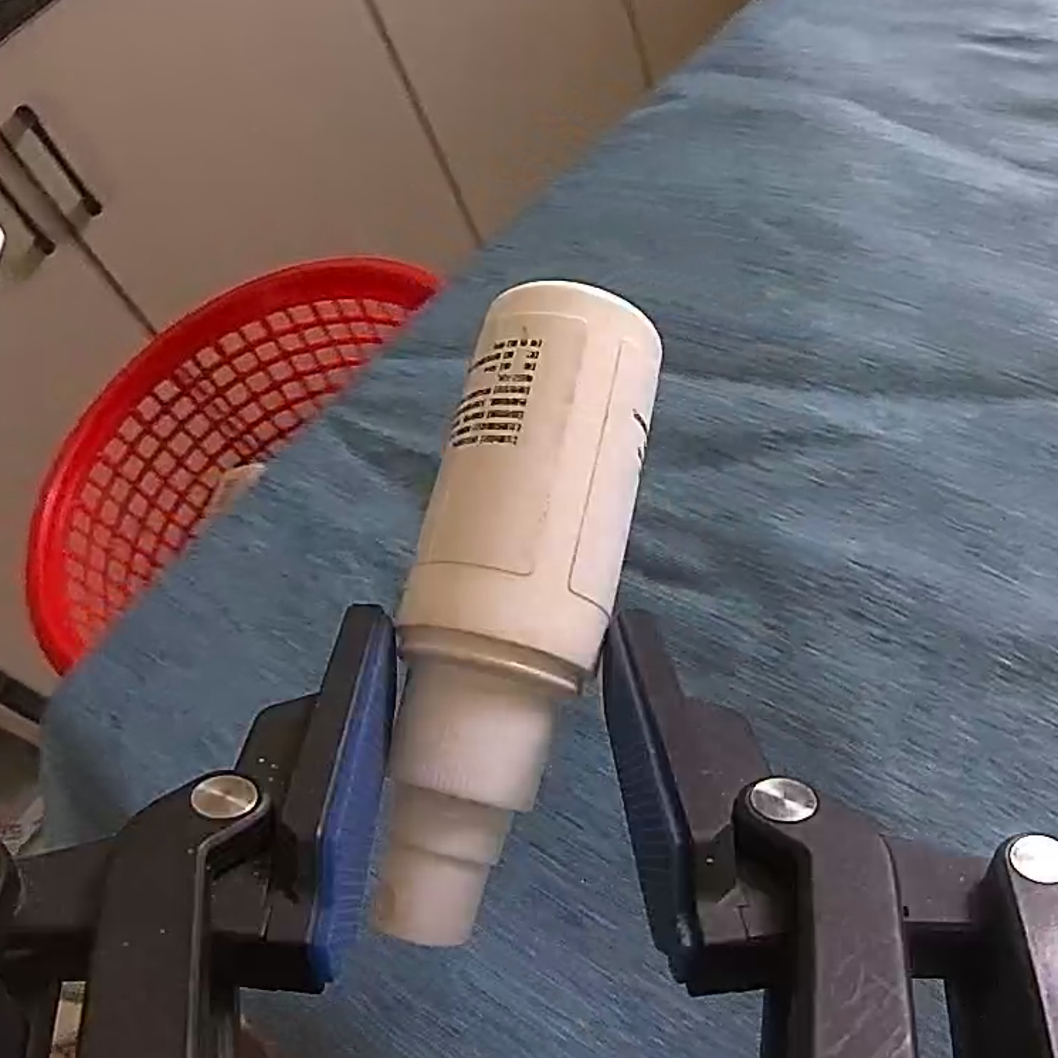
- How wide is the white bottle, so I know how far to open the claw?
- 2.7 cm
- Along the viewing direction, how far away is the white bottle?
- 11.1 cm
